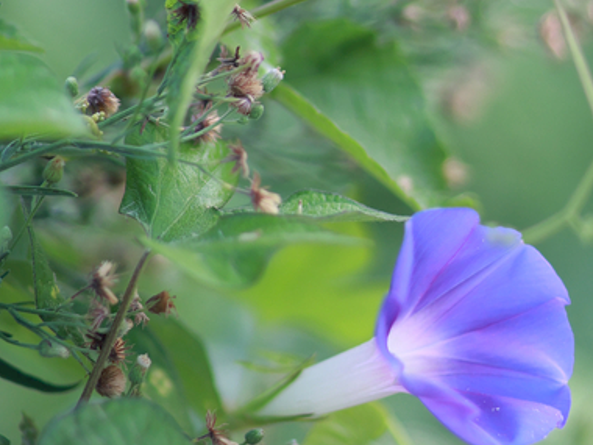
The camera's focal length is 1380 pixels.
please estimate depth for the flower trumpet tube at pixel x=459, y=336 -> Around 246 mm
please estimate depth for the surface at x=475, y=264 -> Around 240 mm
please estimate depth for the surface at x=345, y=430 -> Around 276 mm
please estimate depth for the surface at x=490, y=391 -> Around 243 mm
